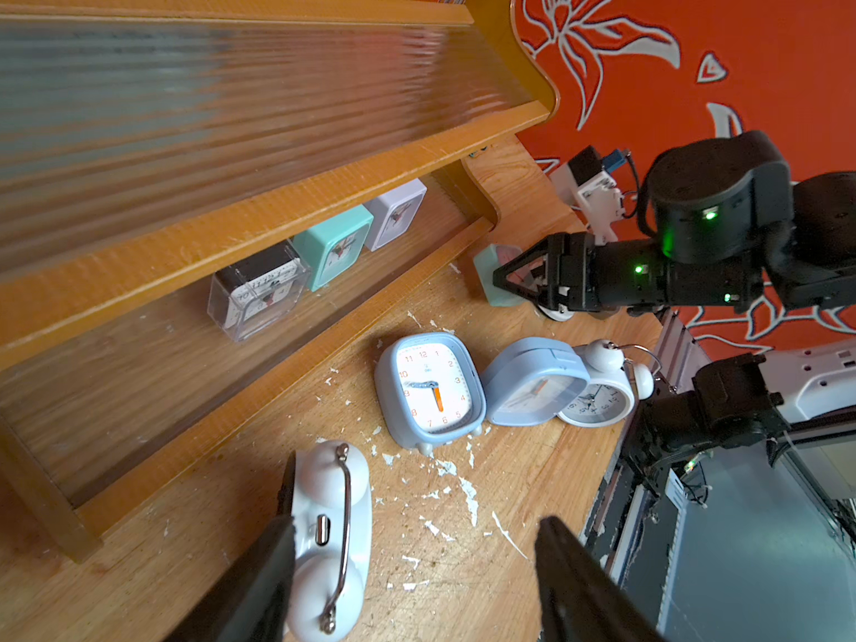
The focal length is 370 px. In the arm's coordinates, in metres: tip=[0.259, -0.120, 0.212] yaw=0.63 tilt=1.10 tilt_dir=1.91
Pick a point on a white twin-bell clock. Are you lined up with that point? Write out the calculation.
White twin-bell clock: pixel (327, 541)
Where the gripper would land, going straight down: (263, 556)
Offset right in the picture ≈ 0.014 m
Offset up in the picture ≈ 0.004 m
Picture right, in the arm's axes = (cos(yaw), sin(yaw)) = (cos(0.63), sin(0.63)) = (0.808, 0.589)
Picture up, in the arm's axes = (-sin(yaw), cos(yaw)) = (-0.589, 0.808)
Move = offset right × picture right + offset up × picture up = 0.014 × (0.808, 0.589) + 0.004 × (-0.589, 0.808) = (0.009, 0.011) m
New position = tip + move = (0.259, -0.120) + (0.009, 0.011) = (0.268, -0.109) m
Length of the move = √(0.009² + 0.011²) = 0.014 m
Lined up (within 0.02 m)? 0.014 < 0.02, so yes
